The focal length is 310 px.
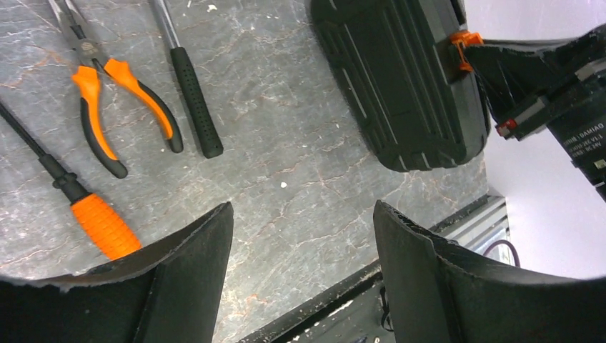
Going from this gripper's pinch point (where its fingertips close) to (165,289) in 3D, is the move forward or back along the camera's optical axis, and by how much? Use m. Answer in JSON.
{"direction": "back", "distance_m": 0.073}

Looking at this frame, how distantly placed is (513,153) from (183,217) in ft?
2.056

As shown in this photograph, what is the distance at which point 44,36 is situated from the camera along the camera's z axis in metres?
0.243

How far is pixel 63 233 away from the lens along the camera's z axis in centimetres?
25.0

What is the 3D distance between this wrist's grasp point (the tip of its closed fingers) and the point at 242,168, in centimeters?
20.1

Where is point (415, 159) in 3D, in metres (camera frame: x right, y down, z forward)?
(0.135, -0.017, 0.388)

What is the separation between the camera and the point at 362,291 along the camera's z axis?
1.437ft

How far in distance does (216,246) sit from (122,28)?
0.254m

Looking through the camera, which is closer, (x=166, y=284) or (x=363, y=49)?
(x=166, y=284)

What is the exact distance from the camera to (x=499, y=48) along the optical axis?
0.855ft

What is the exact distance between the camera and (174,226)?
0.977 ft

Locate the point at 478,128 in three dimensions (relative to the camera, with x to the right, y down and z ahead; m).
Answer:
(0.184, -0.048, 0.332)

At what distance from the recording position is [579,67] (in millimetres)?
200

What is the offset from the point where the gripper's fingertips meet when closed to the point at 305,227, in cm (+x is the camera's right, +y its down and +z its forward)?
(-0.1, 4.9, 23.4)

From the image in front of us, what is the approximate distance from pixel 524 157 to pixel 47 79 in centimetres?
73.2

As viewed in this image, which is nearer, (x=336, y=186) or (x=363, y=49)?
(x=363, y=49)

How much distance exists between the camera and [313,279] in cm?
39.1

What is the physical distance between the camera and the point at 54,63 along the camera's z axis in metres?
0.246

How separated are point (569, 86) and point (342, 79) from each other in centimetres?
23.5

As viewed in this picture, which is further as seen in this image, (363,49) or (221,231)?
(363,49)

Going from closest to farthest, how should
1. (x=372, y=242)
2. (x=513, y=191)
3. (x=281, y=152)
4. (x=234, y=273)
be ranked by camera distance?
(x=234, y=273)
(x=281, y=152)
(x=372, y=242)
(x=513, y=191)

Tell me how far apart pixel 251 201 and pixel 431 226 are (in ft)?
1.107

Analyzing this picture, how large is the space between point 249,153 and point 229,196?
0.167 ft

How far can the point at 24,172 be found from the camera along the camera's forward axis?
0.237m

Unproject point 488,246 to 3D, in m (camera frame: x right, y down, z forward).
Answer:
(0.375, 0.154, 0.639)

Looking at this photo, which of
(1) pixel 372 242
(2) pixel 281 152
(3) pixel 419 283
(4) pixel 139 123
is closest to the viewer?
(3) pixel 419 283

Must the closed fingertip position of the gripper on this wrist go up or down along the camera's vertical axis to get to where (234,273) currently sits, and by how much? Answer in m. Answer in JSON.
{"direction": "down", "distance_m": 0.090}
